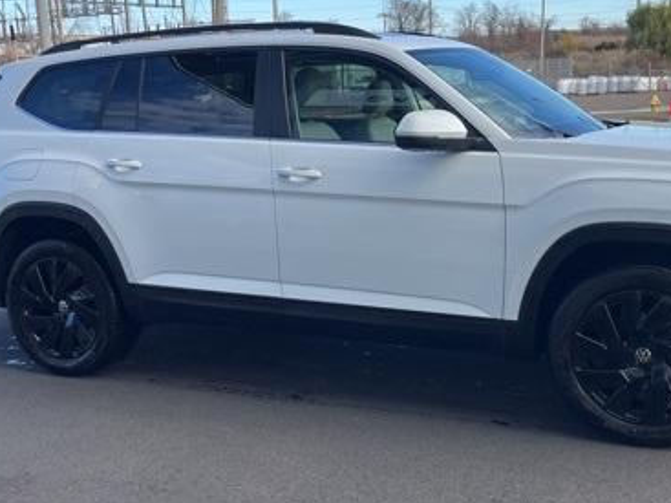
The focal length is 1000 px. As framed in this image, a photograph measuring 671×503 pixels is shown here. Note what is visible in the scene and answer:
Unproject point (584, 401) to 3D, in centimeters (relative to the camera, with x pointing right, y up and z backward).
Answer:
(112, -67, -445)

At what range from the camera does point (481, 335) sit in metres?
4.62

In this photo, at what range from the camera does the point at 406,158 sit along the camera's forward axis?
183 inches

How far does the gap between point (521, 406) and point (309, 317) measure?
116 cm

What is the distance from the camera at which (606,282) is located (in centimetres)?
432

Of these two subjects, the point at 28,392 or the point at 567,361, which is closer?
the point at 567,361

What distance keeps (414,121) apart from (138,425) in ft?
6.80

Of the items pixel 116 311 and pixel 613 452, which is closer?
pixel 613 452

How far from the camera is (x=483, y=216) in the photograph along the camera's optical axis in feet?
14.8

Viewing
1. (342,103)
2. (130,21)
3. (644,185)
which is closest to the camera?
(644,185)

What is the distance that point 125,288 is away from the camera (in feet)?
18.2

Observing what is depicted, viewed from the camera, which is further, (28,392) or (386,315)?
(28,392)

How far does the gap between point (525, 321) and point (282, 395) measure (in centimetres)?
151

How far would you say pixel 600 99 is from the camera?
2110 inches

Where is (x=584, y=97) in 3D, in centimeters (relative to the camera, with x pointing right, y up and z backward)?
(1466, 906, -5834)

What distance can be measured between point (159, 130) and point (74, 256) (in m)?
0.91

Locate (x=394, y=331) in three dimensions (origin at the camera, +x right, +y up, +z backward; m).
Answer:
(0.28, -0.39, -4.84)

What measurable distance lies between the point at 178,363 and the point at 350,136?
6.65 ft

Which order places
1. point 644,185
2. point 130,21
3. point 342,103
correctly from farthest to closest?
point 130,21 → point 342,103 → point 644,185

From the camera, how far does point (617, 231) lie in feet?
13.9

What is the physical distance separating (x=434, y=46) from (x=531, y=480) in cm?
230

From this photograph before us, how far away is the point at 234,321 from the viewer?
530cm

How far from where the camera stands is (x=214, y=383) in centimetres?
569
